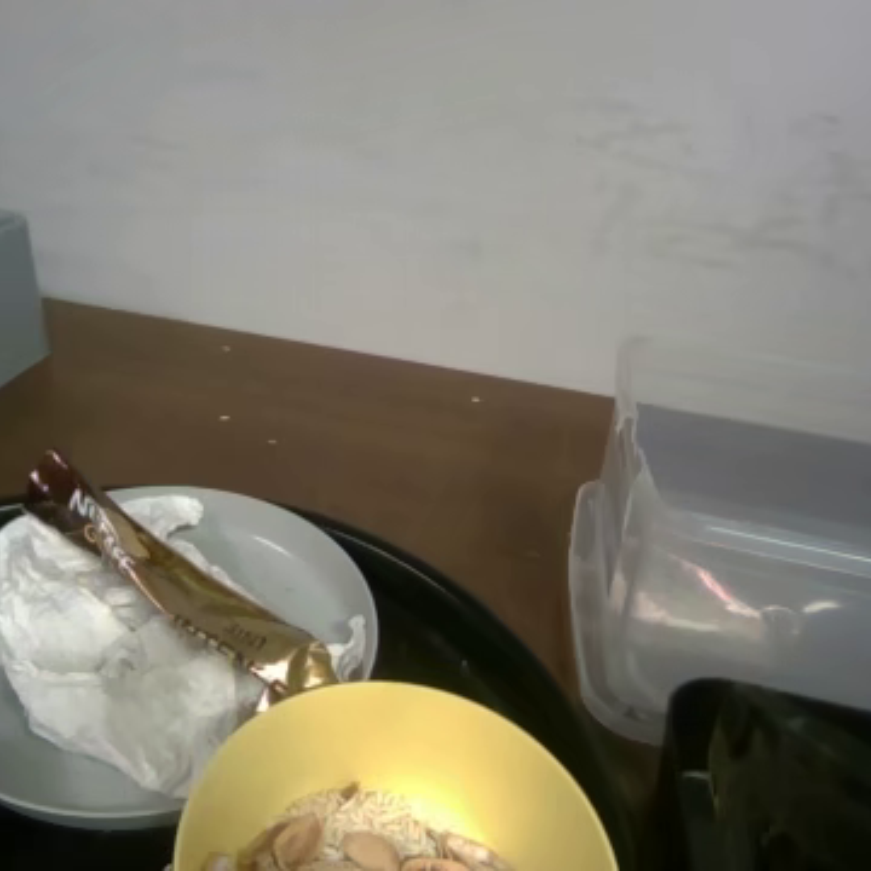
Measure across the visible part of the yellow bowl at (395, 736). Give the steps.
Real size: about 10.8 cm
Edges: (204, 776), (569, 776)
Size in pixels = 569 - 204 = 365 px
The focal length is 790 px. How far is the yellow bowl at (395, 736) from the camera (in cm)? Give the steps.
Depth = focal length * real size / size in pixels = 790 * 10.8 / 365 = 23.4 cm
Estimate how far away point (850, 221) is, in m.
0.512
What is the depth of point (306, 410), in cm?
54.9
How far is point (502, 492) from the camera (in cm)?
47.3
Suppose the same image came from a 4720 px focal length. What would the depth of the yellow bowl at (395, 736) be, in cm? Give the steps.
Depth = focal length * real size / size in pixels = 4720 * 10.8 / 365 = 139.7 cm
